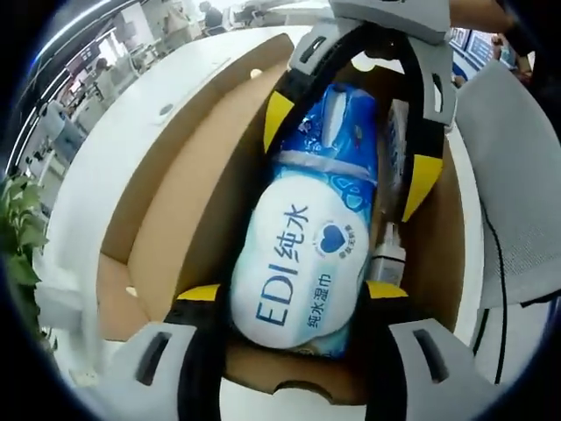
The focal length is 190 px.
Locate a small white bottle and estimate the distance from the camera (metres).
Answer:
(387, 254), 0.132 metres

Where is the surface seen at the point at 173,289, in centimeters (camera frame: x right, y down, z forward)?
(-6.0, 4.5, 7.6)

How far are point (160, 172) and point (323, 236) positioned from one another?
0.206m

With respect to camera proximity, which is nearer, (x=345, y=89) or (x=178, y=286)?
(x=178, y=286)

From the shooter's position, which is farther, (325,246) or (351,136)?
(351,136)

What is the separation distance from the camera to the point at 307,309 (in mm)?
94

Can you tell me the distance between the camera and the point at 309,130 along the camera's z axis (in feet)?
0.494

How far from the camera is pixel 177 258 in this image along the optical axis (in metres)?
0.087

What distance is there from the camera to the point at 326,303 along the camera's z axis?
0.094m

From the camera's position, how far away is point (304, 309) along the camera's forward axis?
94 millimetres

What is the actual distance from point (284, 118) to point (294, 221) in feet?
0.227

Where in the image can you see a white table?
[131, 132]

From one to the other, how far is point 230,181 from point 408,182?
110 mm

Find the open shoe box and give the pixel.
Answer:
[189, 189]

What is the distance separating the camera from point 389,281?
12.2cm

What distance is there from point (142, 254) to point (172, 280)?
9.3 cm

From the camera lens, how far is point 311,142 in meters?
0.146

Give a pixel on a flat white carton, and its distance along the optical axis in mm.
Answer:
(397, 141), 147 mm

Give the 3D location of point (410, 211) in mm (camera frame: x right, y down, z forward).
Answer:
(80, 5, 104)

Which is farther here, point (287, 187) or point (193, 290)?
point (287, 187)

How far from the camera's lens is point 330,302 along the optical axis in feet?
0.308
